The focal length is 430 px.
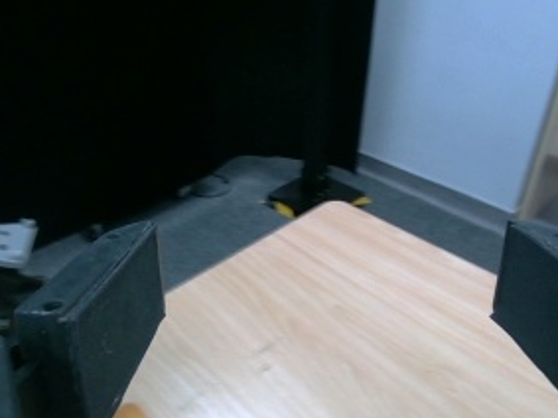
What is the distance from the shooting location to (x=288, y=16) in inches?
58.87

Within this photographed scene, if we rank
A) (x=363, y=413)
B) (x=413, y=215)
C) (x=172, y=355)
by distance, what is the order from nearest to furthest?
1. (x=363, y=413)
2. (x=172, y=355)
3. (x=413, y=215)

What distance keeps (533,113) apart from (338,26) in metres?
0.698

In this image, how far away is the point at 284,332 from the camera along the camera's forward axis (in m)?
0.474

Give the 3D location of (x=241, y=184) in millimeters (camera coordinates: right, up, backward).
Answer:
(-166, 110, -1935)

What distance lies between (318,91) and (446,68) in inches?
18.11

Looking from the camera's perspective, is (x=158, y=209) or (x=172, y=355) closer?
(x=172, y=355)

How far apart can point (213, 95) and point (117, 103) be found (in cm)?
36.7

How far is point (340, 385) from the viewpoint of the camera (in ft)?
1.361

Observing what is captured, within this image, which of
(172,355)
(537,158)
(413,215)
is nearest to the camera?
(172,355)

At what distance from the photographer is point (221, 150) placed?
68.74 inches

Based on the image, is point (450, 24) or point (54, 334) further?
point (450, 24)

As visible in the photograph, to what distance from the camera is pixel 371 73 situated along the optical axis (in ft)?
5.728

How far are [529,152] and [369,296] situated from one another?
1.206 meters

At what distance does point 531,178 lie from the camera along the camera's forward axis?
57.17 inches

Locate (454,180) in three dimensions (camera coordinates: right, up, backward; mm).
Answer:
(698, 113, -1680)

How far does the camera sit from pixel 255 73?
5.292 feet

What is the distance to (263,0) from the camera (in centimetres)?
147.2

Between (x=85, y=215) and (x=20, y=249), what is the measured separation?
4.195ft

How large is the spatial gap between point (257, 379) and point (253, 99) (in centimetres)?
138.6

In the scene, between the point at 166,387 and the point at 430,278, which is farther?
the point at 430,278

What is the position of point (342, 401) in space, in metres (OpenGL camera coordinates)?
(0.060, -0.182, -0.400)

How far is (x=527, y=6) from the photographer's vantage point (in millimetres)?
1237
